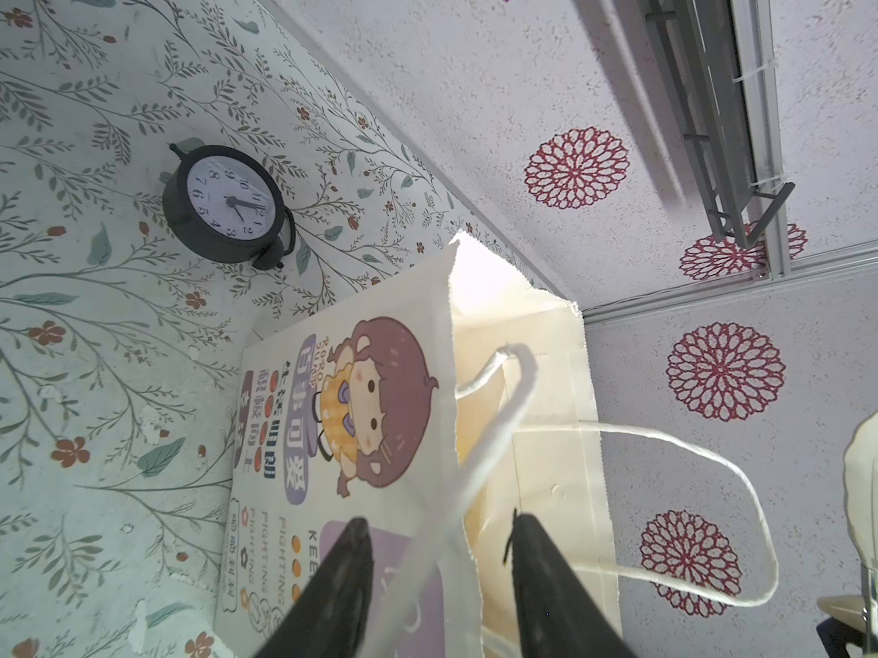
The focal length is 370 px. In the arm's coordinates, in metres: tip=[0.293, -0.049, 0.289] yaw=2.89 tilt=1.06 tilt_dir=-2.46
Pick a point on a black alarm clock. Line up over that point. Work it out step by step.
Black alarm clock: at (227, 213)
Spot straight below the gripper: (169, 483)
Offset right in the picture ~ -0.003 m
Offset up in the picture ~ 0.206 m
Picture right, in the arm's axes = (cos(yaw), sin(yaw)) = (cos(2.89), sin(2.89)) = (-0.969, 0.249)
Picture up, in the arm's axes = (-sin(yaw), cos(yaw)) = (-0.249, -0.969)
Move = offset right * picture right + offset up * picture up = -0.003 * (-0.969, 0.249) + 0.206 * (-0.249, -0.969) = (-0.048, -0.200) m
Target = tip + move = (0.293, -0.049) + (-0.048, -0.200) = (0.245, -0.249) m
Length of the move = sqrt((-0.048)**2 + (-0.200)**2) = 0.206 m
Lined up already (within 0.02 m)? 0.206 >= 0.02, so no
